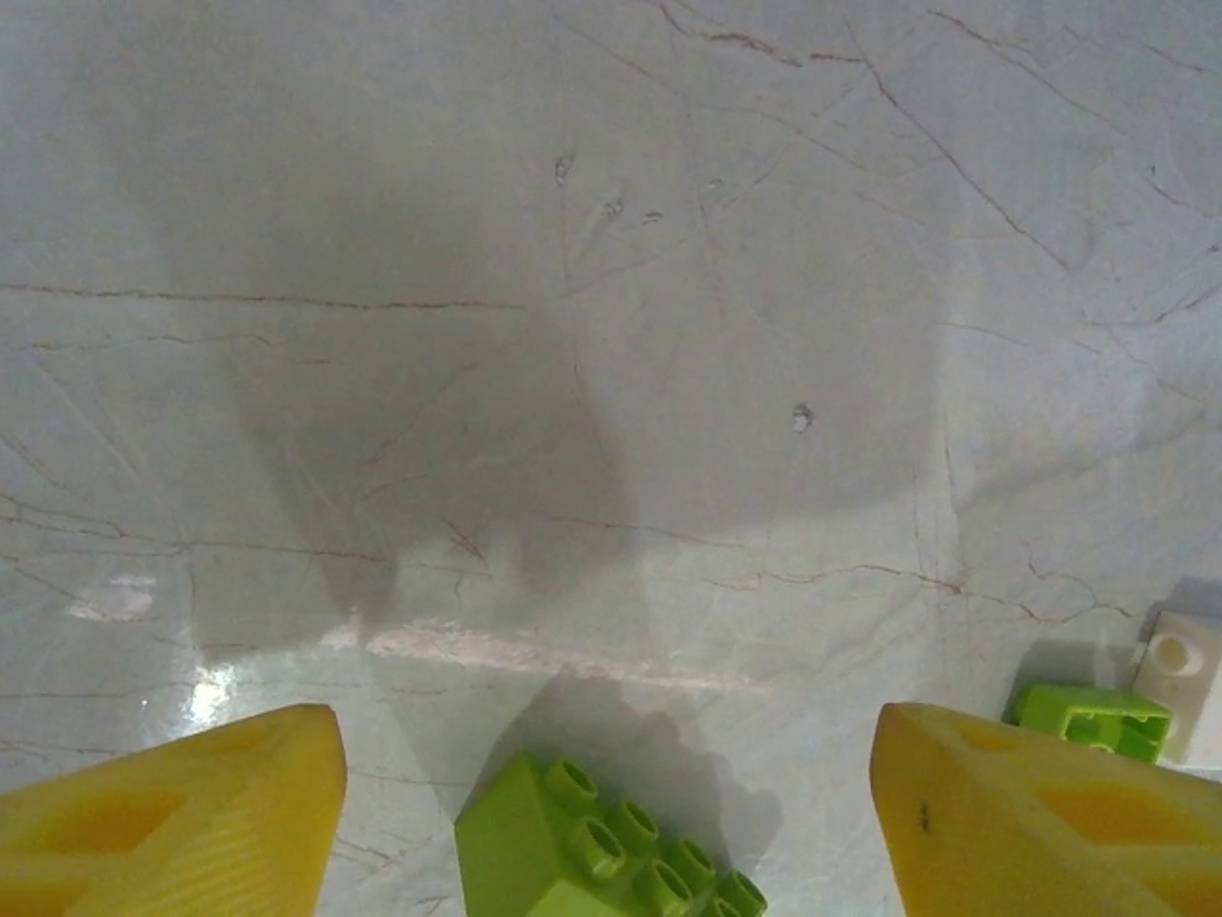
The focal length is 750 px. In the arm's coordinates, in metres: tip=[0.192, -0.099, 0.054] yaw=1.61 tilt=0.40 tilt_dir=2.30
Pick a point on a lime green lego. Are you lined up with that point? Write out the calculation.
Lime green lego: at (602, 851)
Where the gripper would land: (532, 620)
Offset right in the image ≈ 0.004 m
Offset up in the image ≈ -0.028 m
Image right, in the arm's axes = (cos(yaw), sin(yaw)) = (cos(1.61), sin(1.61)) = (-0.039, 0.999)
Image up, in the arm's axes = (-sin(yaw), cos(yaw)) = (-0.999, -0.039)
Move = offset right × image right + offset up × image up = 0.004 × (-0.039, 0.999) + (-0.028) × (-0.999, -0.039) = (0.028, 0.005) m
New position = tip + move = (0.192, -0.099) + (0.028, 0.005) = (0.220, -0.094) m
Length of the move = √(0.028² + 0.005²) = 0.028 m
Lined up (within 0.02 m)? 0.028 ≥ 0.02, so no
